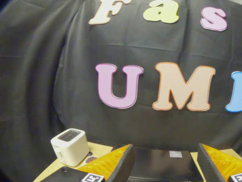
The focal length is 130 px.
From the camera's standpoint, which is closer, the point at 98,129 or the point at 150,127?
the point at 150,127

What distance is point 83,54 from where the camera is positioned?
2.822 feet

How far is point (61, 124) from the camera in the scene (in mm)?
989

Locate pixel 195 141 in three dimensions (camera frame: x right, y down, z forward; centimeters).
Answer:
(45.3, 37.7, 68.7)

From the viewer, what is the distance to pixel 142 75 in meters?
0.741

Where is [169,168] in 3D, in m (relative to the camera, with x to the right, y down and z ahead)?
(0.142, 0.314, 0.364)

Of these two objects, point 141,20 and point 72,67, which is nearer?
point 141,20

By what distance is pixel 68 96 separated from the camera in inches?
35.94

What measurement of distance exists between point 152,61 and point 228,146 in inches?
33.87

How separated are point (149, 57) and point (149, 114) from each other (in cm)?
38.0

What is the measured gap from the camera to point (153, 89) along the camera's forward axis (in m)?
0.729

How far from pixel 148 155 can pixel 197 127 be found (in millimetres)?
411

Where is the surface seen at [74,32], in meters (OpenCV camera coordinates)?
(-0.400, -0.489, 0.879)

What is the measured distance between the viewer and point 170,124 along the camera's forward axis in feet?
2.367

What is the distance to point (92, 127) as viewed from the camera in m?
0.884

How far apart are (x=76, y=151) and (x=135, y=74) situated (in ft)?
1.931

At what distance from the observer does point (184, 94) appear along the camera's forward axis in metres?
0.675

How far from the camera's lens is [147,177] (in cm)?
33.2

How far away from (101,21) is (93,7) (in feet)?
0.733

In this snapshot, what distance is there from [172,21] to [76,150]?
1000 millimetres

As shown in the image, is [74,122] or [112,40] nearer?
[112,40]
